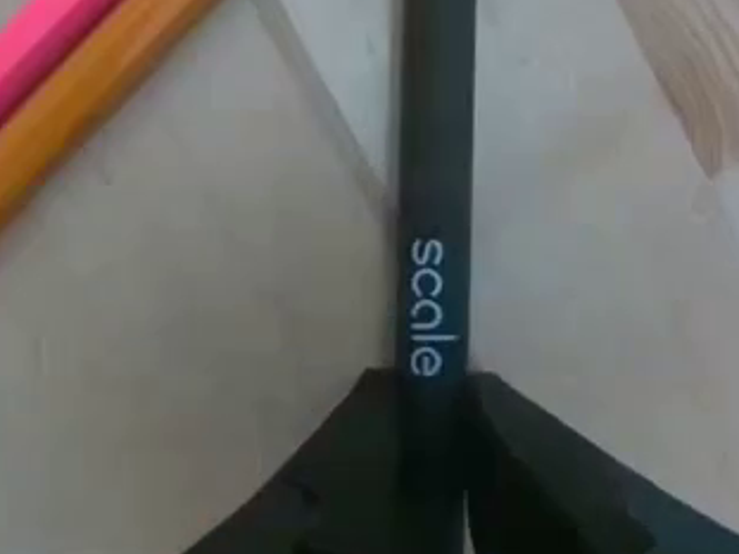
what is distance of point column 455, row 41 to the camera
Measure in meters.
About 0.090 meters
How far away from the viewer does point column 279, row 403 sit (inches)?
About 3.7 inches
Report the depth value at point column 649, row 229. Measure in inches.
About 3.9 inches
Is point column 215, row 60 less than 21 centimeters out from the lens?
Yes
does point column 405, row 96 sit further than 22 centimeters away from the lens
No
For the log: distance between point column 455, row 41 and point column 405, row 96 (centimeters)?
About 0.8 centimeters
